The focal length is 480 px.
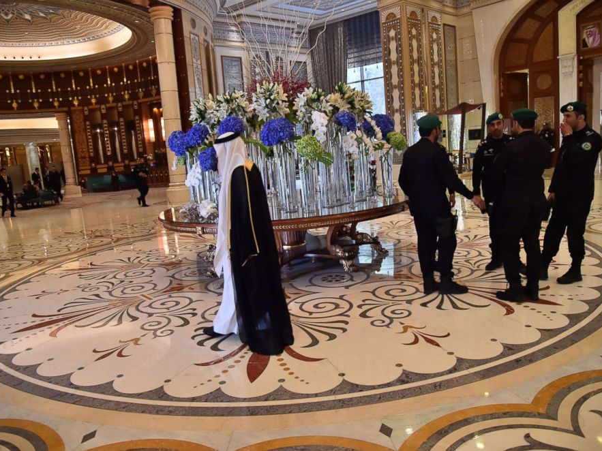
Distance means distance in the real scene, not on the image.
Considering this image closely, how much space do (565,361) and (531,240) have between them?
107cm

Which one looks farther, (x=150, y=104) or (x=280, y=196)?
(x=150, y=104)

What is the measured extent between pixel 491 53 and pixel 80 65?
568 inches

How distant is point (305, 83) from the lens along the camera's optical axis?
466 cm

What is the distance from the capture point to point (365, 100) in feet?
15.2

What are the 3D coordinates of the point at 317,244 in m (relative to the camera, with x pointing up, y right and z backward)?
(-0.21, 0.18, -5.31)

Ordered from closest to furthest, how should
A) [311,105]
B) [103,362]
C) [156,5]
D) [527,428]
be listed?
[527,428] < [103,362] < [311,105] < [156,5]

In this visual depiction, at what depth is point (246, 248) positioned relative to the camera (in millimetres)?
2796

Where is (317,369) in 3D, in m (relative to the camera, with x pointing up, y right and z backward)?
(-0.79, 0.09, -2.63)

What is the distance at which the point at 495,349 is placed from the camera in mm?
2688

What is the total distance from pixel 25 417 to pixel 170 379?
71 cm

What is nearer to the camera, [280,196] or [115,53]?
[280,196]

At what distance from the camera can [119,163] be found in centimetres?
1939

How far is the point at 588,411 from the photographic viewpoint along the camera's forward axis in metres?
2.04

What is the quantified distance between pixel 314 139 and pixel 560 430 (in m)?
2.74

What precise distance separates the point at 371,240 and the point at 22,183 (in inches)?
833

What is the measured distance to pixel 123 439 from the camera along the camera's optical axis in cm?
213

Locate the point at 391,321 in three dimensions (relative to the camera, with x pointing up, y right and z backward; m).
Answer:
(-0.65, 0.61, -3.21)

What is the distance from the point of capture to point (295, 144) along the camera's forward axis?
4.09m

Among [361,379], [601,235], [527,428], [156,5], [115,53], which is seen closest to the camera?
[527,428]

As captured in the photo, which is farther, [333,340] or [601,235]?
[601,235]

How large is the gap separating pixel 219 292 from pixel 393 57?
10.3 metres

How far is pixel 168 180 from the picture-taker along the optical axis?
17943 millimetres
